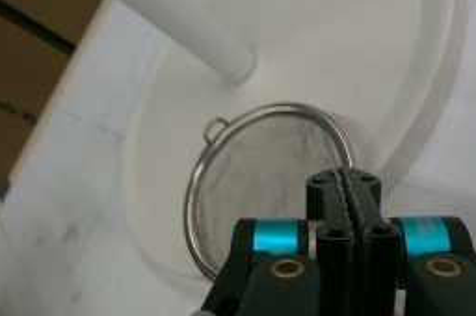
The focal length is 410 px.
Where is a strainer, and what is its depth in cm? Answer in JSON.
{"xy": [281, 144], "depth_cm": 15.1}
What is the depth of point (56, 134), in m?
0.383
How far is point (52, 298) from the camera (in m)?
0.269
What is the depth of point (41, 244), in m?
0.312
